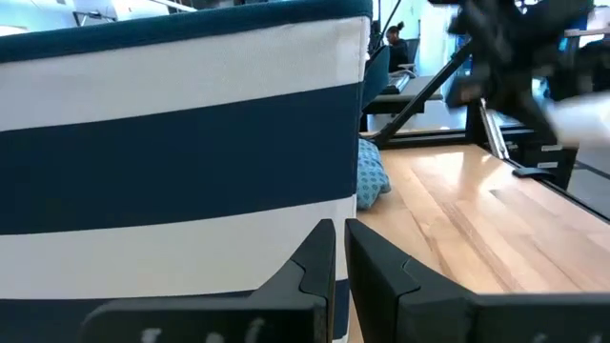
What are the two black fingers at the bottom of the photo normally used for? They are used for gripping and picking up objects.
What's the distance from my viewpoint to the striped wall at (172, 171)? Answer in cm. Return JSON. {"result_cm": 15.8}
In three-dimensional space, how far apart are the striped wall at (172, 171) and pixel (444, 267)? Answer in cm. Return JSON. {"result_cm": 31.5}
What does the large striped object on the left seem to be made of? It seems to be made of fabric.
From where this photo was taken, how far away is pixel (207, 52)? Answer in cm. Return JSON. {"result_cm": 13.8}
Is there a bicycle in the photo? No, there isn't.
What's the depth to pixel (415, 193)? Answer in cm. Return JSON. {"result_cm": 52.8}
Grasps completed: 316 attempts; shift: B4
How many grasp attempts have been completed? 316 attempts
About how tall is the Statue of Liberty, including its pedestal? It is about 93 metres tall from the ground to the torch.
